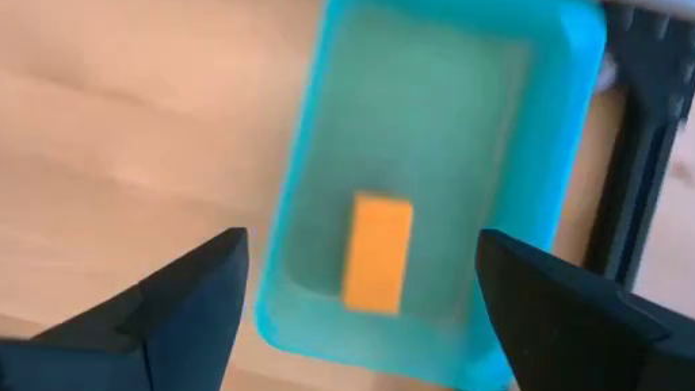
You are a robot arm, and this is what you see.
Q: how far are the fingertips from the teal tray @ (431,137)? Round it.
Roughly 17 centimeters.
